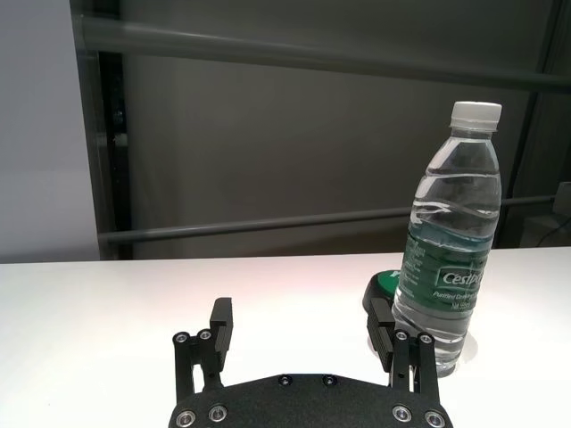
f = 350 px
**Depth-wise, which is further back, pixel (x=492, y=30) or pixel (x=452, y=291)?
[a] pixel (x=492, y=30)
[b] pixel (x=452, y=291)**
[a] pixel (x=492, y=30)

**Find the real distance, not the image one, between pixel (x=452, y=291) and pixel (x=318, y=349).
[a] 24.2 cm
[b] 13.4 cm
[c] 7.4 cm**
[b] 13.4 cm

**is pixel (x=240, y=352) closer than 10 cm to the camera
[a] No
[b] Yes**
[a] No

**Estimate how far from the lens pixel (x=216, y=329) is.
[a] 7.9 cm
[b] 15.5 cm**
[b] 15.5 cm

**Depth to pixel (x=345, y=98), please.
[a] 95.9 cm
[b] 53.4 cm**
[a] 95.9 cm

